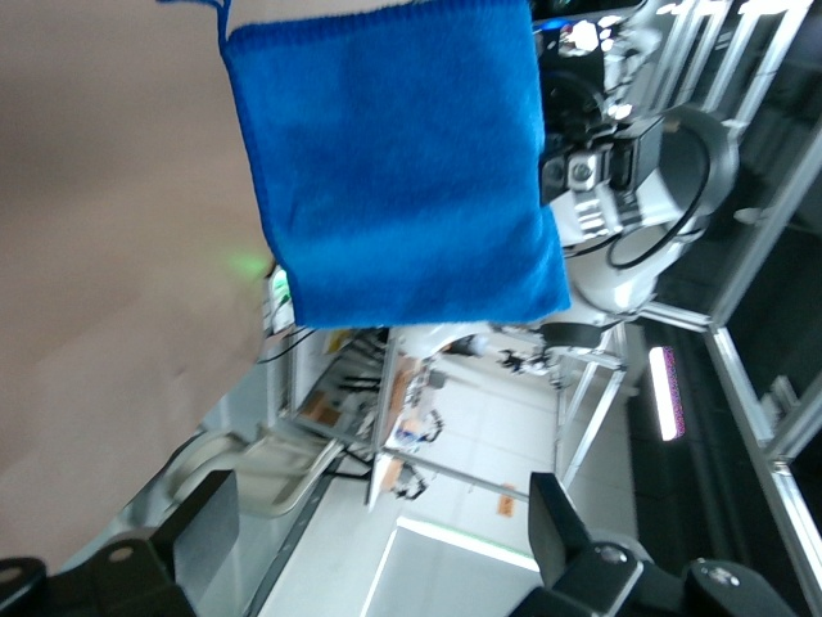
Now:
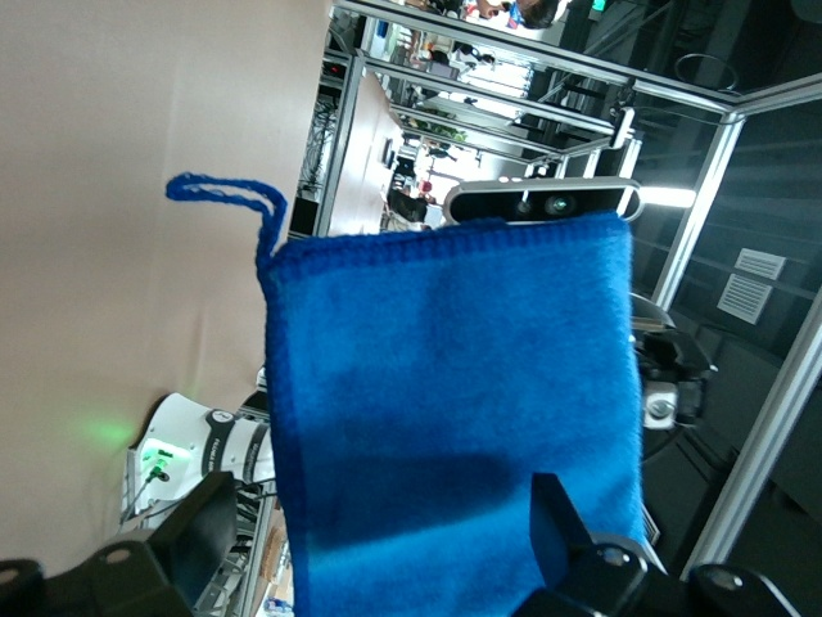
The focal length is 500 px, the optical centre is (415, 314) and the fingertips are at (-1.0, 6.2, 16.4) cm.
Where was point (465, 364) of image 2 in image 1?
[375, 117]
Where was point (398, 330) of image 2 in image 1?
[325, 94]
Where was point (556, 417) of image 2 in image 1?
[452, 160]
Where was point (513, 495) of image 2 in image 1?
[417, 216]
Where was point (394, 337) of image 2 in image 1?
[323, 99]
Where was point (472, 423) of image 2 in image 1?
[385, 162]
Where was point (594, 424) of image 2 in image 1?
[486, 168]
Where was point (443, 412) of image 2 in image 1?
[363, 154]
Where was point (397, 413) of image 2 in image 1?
[330, 155]
